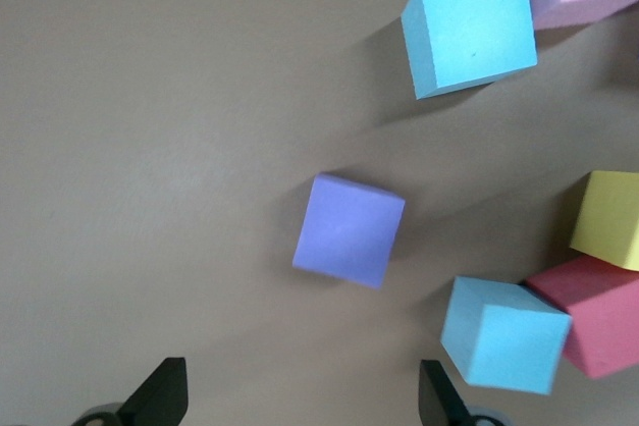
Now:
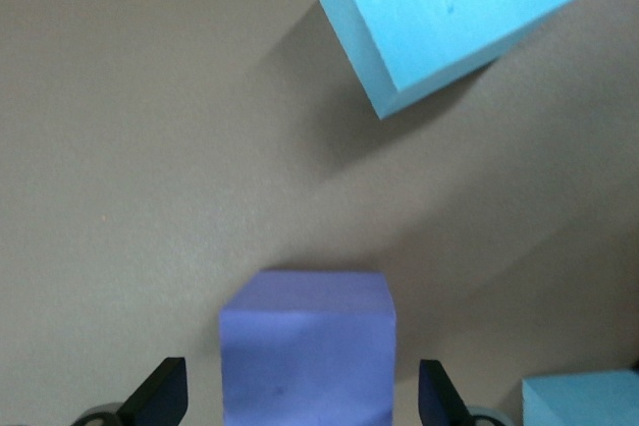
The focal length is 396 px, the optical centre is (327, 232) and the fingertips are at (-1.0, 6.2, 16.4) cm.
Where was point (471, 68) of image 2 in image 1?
[476, 84]
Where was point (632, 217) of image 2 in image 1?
[542, 195]
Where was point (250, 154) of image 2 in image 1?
[333, 99]
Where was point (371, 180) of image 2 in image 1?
[401, 135]
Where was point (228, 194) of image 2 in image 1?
[314, 120]
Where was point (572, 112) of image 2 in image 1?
[525, 125]
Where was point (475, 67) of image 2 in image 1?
[479, 84]
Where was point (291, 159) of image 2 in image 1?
[358, 109]
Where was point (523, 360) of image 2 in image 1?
[459, 264]
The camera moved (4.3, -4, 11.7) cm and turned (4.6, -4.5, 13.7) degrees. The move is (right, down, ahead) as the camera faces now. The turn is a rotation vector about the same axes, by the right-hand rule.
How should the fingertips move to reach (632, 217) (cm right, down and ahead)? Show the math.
In image 1: (542, 195)
Lens distortion: small
Without the rotation = (542, 195) rotated by (-4.6, 4.5, -13.7) degrees = (570, 170)
Shift in x = 570 − 632 = -62 px
Pixels from centre = 570 − 327 = 243 px
Depth = (focal length × move right − pixels from centre × move ahead) ÷ shift = (396 × 4.3 − 243 × 11.7) ÷ (-62) = (1702.8 − 2843.1) ÷ (-62) = -1140.3 ÷ (-62) = 18.4 cm
Right of the camera = (x − centre x) × depth ÷ focal length = (632 − 327) × 18.4 ÷ 396 = 14.2 cm
Down from the camera = (y − centre y) × depth ÷ focal length = (217 − 232) × 18.4 ÷ 396 = -0.7 cm
Offset = (right, down, depth) − fingertips = (14.2, -0.7, 18.4) − (-1.0, 6.2, 16.4) = (15.2, -6.9, 2.0) cm
Would closing now pinch that exact spot? no
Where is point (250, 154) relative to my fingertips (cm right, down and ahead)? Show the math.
In image 1: (333, 99)
Lens distortion: small
Without the rotation = (333, 99) rotated by (-4.6, 4.5, -13.7) degrees = (336, 132)
Shift in x = 336 − 250 = 86 px
Pixels from centre = 336 − 327 = 9 px
Depth = (focal length × move right − pixels from centre × move ahead) ÷ shift = (396 × 4.3 − 9 × 11.7) ÷ 86 = (1702.8 − 105.3) ÷ 86 = 1597.5 ÷ 86 = 18.6 cm
Right of the camera = (x − centre x) × depth ÷ focal length = (250 − 327) × 18.6 ÷ 396 = -3.6 cm
Down from the camera = (y − centre y) × depth ÷ focal length = (154 − 232) × 18.6 ÷ 396 = -3.7 cm
Offset = (right, down, depth) − fingertips = (-3.6, -3.7, 18.6) − (-1.0, 6.2, 16.4) = (-2.6, -9.9, 2.2) cm
Would closing now pinch that exact spot? no
